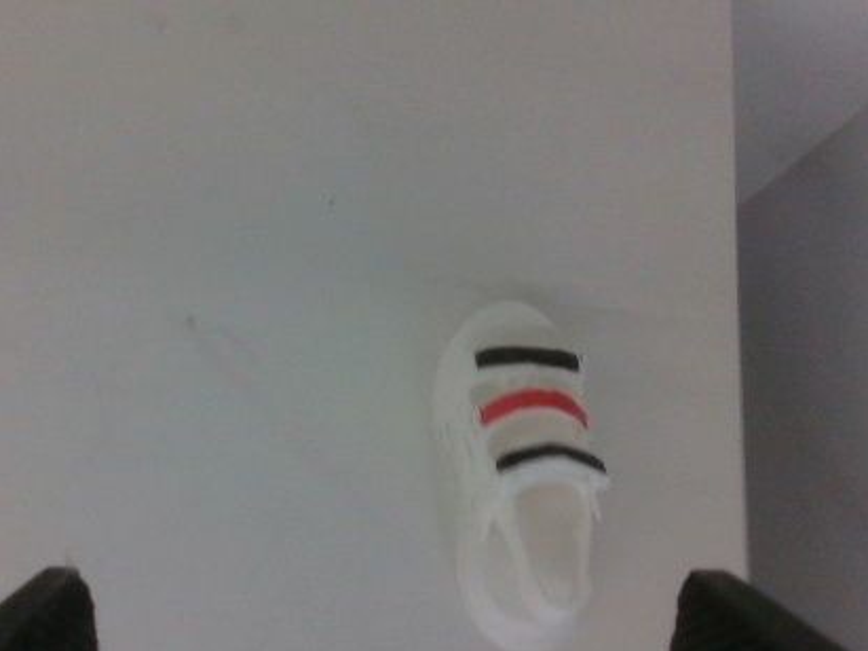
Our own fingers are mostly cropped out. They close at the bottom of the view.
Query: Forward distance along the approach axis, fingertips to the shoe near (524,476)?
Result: 23.3 cm.
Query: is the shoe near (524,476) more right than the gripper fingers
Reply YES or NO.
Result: YES.
